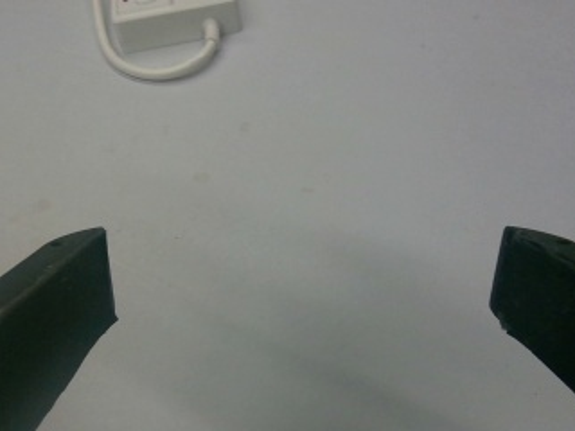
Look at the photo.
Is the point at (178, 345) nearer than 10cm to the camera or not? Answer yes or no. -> No.
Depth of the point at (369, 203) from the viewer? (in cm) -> I'd say 20.3cm.
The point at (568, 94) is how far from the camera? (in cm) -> Approximately 24.1cm.
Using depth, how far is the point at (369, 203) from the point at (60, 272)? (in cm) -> Straight line: 15.8cm.
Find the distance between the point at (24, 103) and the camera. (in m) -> I'd say 0.246m.
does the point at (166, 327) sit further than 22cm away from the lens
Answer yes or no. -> No.
